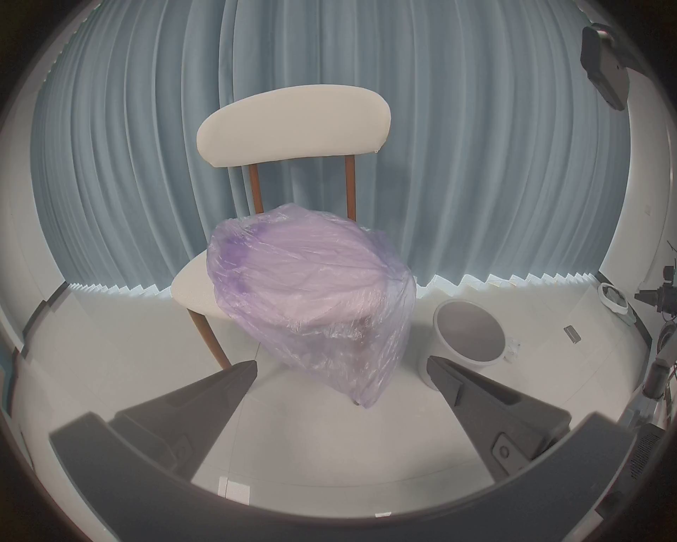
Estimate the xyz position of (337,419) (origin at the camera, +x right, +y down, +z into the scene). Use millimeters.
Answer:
(-1, 421, 434)

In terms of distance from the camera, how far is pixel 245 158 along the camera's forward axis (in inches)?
14.88

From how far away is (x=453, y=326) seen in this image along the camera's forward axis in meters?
0.542

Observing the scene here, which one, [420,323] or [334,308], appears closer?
[334,308]

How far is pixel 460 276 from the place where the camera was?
0.826 metres

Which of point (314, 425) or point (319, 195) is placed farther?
point (319, 195)

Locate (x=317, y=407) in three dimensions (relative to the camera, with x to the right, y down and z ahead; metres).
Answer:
(-0.061, 0.402, 0.465)

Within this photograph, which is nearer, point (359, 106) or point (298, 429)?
point (359, 106)

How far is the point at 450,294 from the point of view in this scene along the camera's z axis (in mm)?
849

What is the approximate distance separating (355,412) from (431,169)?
0.856 meters

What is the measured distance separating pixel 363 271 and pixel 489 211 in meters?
0.846

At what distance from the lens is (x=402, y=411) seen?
1.451 ft

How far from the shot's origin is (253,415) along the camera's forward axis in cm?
42.4

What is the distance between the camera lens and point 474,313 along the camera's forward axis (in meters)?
0.481

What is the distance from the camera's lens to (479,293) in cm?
82.8

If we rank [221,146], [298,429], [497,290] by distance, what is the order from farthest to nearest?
[497,290] → [298,429] → [221,146]

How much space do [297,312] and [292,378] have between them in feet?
1.486

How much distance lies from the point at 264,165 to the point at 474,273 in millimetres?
1126

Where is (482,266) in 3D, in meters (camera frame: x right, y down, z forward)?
(0.785, -0.027, 0.834)

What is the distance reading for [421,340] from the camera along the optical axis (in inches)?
25.86

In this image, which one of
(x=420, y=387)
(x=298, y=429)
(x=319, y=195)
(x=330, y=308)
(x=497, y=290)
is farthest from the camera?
(x=497, y=290)

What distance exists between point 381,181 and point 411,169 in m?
0.121

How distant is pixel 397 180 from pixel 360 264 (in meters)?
0.463
